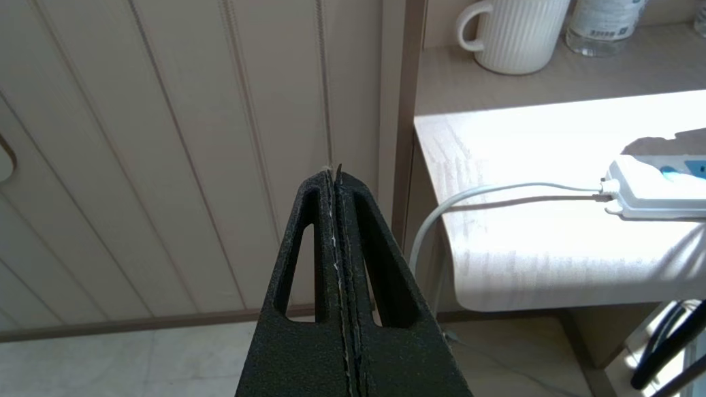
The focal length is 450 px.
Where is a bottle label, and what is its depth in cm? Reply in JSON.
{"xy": [608, 10], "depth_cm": 49.3}
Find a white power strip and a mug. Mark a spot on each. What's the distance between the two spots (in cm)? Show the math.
White power strip: at (666, 187), depth: about 36.2 cm
Mug: at (530, 8), depth: about 46.7 cm
Offset across the image: about 20.1 cm
Depth offset = 46.7 - 36.2 = 10.5 cm
Straight-line distance = sqrt(offset across the image^2 + depth offset^2) = sqrt(20.1^2 + 10.5^2) = 22.7 cm
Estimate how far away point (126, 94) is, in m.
0.661
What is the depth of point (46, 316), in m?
1.092
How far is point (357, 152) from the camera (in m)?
0.760
